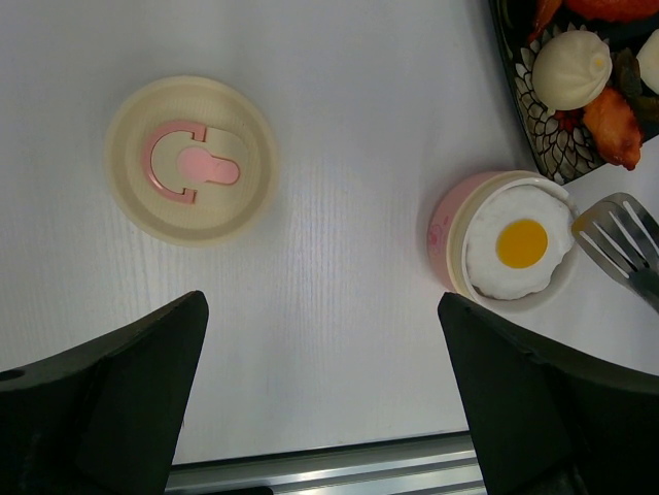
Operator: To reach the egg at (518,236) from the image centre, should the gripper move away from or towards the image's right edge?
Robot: towards
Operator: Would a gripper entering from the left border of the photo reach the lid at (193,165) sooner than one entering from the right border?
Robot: yes
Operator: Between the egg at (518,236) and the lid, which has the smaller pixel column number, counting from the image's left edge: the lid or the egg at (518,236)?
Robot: the lid
